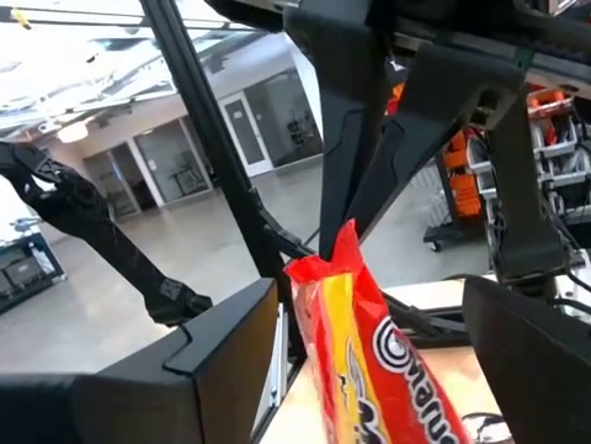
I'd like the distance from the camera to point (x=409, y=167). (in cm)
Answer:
~12.4 cm.
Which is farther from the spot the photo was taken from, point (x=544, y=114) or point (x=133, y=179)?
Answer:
Point (x=133, y=179).
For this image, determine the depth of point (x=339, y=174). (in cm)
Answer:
~13.1 cm.
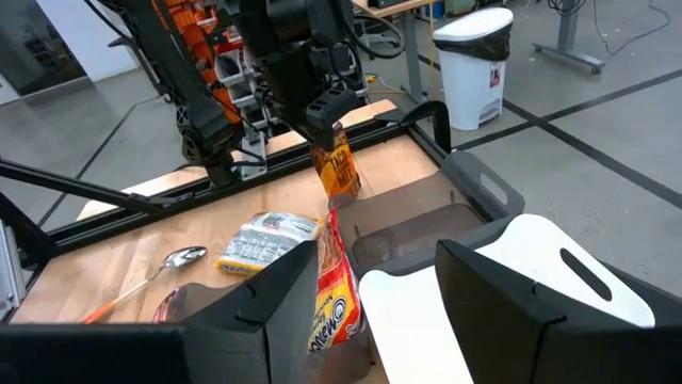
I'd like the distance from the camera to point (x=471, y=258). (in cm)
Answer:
~8.9 cm.
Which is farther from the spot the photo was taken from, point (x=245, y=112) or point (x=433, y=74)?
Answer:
Point (x=433, y=74).
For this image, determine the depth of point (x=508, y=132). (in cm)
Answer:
~210.1 cm.
